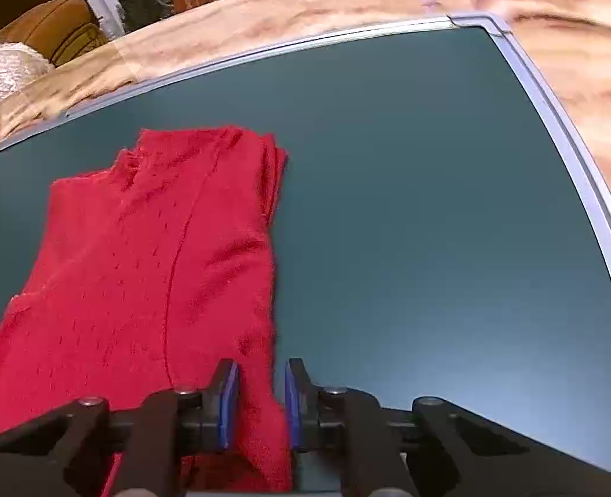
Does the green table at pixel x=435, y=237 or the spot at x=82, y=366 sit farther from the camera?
green table at pixel x=435, y=237

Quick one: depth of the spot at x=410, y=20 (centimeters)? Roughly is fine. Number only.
36

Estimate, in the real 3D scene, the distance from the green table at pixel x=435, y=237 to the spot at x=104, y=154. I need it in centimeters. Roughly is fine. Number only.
27

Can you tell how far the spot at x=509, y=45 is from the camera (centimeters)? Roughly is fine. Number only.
27

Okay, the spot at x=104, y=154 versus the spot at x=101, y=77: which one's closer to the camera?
spot at x=104, y=154

